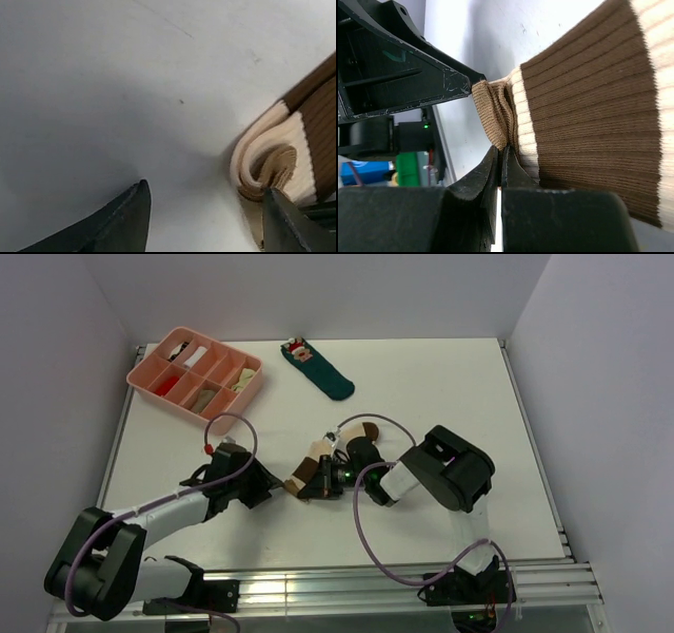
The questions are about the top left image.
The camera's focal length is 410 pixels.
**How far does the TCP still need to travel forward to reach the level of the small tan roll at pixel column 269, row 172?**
~2.5 cm.

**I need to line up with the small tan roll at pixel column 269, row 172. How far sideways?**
Right 2.7 cm.

